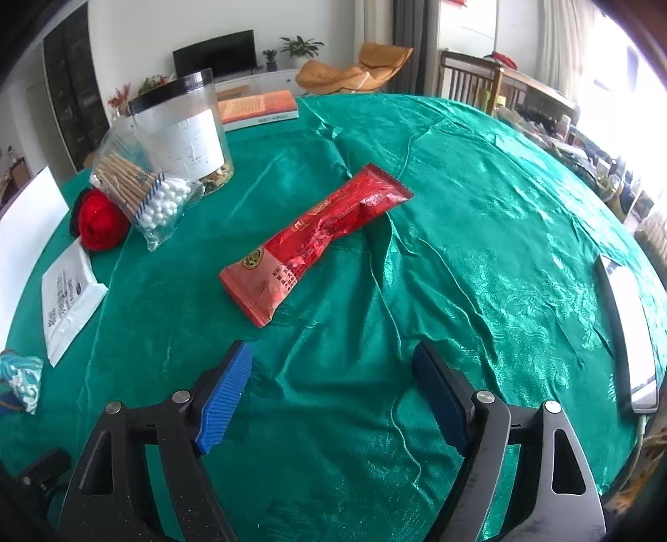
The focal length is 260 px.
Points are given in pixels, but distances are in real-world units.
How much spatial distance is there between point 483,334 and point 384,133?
0.29 meters

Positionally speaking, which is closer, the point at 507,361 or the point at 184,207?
the point at 507,361

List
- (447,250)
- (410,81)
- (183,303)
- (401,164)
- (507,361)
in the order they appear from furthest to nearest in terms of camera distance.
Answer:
(410,81)
(401,164)
(447,250)
(183,303)
(507,361)

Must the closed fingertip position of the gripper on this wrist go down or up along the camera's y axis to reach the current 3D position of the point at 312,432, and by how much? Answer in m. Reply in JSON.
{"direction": "down", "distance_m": 0.033}

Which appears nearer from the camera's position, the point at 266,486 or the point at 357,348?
the point at 266,486

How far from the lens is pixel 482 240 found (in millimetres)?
174

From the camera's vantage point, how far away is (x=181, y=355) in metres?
0.12

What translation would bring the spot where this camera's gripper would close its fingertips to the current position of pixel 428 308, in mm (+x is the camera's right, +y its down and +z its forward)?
(55, -18, 8)

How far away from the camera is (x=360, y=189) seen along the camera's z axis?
0.525ft

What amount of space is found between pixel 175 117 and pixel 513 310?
292 mm

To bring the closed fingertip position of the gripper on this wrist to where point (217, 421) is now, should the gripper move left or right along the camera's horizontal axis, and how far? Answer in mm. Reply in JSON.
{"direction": "left", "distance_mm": 38}

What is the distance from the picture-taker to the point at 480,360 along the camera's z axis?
11.4 centimetres

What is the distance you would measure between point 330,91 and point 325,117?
1.55m

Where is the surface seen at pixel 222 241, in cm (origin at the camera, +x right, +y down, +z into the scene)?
(-8.0, -2.6, 17.9)

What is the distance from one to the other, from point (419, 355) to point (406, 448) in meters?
0.04

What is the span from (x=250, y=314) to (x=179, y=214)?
12.1 cm

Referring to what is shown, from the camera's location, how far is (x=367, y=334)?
12.9 centimetres

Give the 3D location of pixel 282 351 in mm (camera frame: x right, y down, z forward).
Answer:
(-24, 39, 125)

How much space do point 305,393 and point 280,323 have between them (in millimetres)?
41

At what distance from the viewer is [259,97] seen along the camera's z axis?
401 mm

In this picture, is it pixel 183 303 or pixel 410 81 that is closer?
pixel 183 303

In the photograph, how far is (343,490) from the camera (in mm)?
82

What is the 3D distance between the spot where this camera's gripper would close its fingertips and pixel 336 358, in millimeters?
8

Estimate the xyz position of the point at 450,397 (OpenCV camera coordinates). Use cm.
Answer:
(4.0, 4.1, 7.2)

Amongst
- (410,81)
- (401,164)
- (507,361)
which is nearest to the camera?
(507,361)

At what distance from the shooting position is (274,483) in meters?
0.08

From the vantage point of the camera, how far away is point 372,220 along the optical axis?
18.0cm
